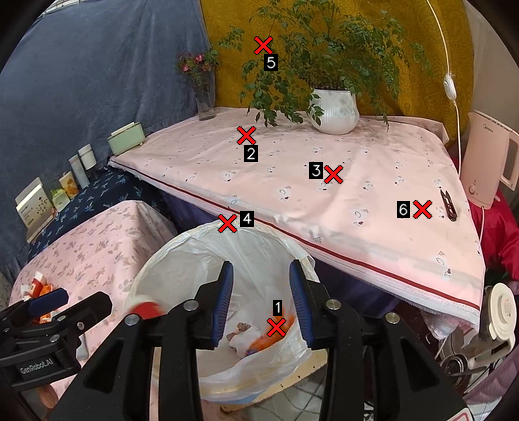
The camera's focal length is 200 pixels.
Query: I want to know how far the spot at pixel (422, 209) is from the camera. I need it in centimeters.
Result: 24.9
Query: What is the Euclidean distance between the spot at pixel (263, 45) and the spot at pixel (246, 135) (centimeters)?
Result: 51.4
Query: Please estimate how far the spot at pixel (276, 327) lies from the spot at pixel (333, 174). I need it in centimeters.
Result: 29.8
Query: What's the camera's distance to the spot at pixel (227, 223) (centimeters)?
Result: 31.3
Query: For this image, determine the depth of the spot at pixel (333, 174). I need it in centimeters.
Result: 35.1
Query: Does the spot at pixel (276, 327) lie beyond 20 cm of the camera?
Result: Yes
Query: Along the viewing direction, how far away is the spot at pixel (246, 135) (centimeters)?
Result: 60.2
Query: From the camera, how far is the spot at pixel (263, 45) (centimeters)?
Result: 65.4
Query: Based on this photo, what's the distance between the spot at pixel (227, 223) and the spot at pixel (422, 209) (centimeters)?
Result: 32.3
